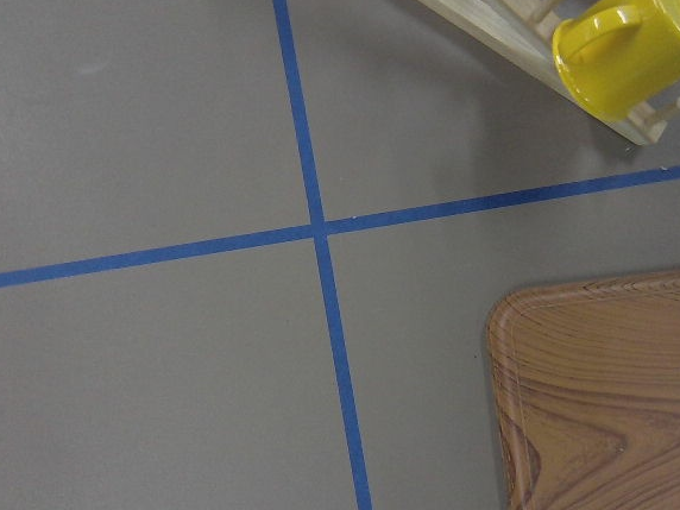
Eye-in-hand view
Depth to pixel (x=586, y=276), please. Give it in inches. 15.9 in.
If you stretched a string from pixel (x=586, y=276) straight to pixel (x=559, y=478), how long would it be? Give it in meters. 0.145 m.
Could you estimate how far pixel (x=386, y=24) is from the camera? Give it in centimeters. 40.9 cm.
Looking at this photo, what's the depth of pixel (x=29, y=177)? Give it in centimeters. 39.1 cm.
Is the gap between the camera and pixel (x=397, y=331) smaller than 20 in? Yep.
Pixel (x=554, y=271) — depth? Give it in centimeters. 40.3 cm.
